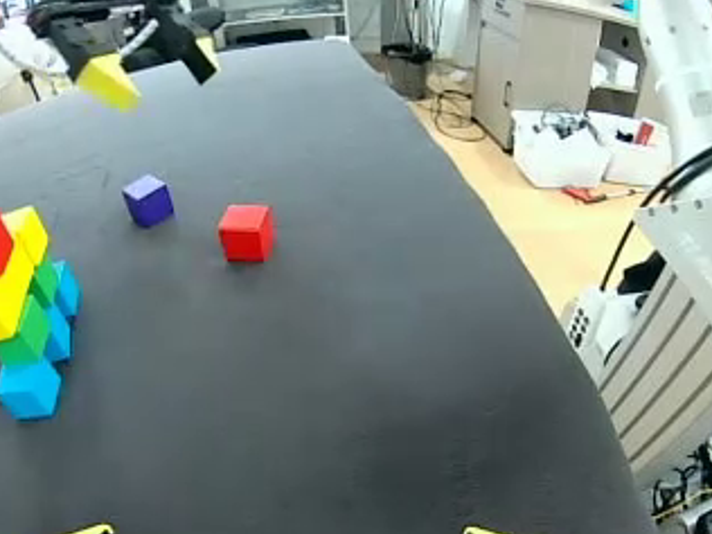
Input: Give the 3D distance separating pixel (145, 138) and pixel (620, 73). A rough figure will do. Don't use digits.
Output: Two hundred twenty-one centimetres.
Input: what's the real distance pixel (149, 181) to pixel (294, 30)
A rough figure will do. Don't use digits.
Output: Two hundred seventy-four centimetres.
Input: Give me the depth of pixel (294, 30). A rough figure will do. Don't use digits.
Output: Two hundred seventy-two centimetres.
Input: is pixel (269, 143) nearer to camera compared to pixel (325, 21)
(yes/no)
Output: Yes.
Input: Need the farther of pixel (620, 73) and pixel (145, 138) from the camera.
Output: Pixel (620, 73).
